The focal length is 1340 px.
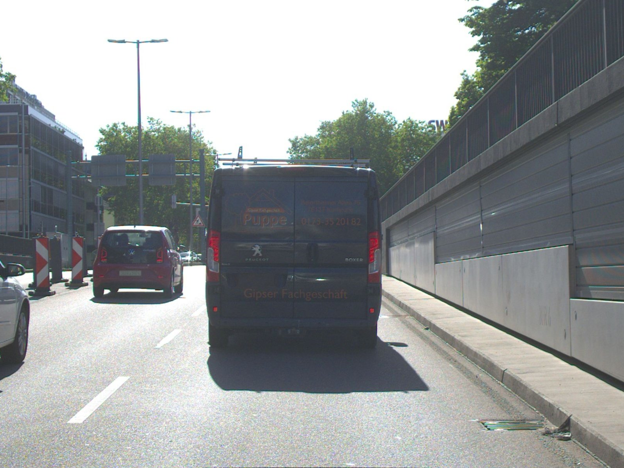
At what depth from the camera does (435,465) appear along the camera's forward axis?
27.6 ft

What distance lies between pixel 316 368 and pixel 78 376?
249 centimetres

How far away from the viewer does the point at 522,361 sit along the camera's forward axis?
13224 mm

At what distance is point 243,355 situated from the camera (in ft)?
49.9

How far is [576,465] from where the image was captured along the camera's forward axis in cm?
838

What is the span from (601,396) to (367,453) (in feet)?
8.47

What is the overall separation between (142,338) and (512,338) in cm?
478

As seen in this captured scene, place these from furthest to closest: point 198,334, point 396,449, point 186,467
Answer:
point 198,334 → point 396,449 → point 186,467

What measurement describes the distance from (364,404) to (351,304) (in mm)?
3708

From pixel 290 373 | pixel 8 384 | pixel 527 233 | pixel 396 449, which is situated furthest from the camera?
pixel 527 233

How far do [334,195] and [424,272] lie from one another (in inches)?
568

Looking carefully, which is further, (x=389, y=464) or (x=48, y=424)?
(x=48, y=424)

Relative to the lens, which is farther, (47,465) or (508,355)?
(508,355)

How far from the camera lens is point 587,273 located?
12.4m

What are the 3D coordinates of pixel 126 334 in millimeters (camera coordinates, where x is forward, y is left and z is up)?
(18026, 2495, -1346)

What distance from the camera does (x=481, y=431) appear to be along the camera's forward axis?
9.69m

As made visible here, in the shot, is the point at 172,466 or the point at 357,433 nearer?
the point at 172,466

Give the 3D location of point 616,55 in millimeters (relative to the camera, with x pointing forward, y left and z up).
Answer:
(11922, -2717, 1578)

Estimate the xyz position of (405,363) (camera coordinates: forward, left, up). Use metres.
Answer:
(14.43, -1.01, -1.39)

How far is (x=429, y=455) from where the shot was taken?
8820 millimetres

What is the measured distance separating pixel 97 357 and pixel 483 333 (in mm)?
4879

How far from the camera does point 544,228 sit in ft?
47.6

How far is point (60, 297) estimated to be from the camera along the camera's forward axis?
2650cm
